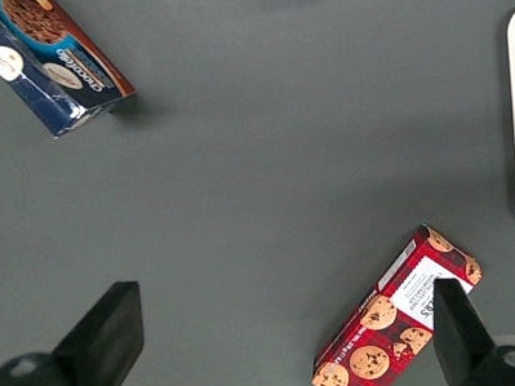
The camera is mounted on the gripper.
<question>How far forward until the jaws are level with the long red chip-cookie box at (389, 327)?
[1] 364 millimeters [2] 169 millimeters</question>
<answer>1</answer>
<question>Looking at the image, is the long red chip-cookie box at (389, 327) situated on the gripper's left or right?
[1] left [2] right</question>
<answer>2</answer>
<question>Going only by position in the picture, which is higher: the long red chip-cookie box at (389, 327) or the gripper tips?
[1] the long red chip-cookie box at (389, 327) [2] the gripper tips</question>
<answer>2</answer>
